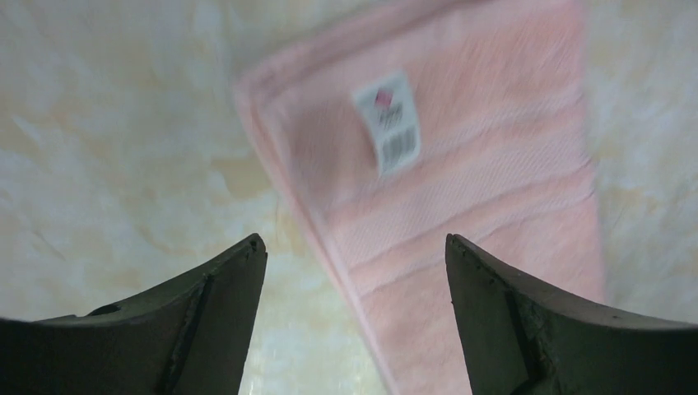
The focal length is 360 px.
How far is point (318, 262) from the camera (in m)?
0.233
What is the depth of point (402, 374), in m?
0.285
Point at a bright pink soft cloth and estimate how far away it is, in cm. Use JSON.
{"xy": [495, 187], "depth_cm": 23.7}
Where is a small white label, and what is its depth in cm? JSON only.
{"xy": [383, 102], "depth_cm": 20.6}
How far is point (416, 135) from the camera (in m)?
0.216
